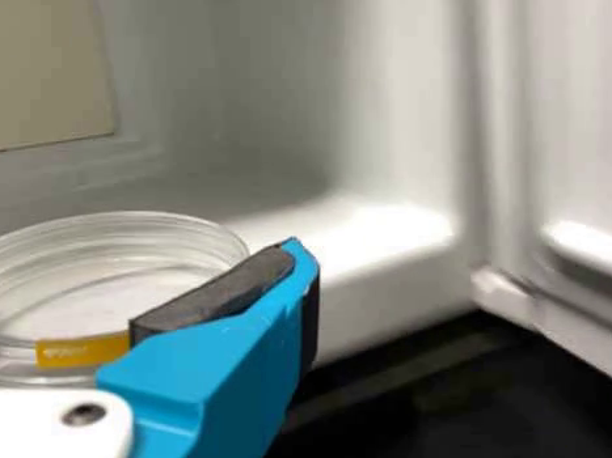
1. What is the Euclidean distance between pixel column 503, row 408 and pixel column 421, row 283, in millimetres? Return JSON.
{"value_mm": 62}
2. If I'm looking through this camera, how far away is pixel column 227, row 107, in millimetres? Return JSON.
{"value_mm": 442}
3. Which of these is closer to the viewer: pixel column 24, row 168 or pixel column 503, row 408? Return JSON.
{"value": "pixel column 503, row 408"}
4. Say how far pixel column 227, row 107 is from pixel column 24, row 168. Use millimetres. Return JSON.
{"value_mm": 151}
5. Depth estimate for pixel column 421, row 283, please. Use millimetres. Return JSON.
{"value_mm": 241}
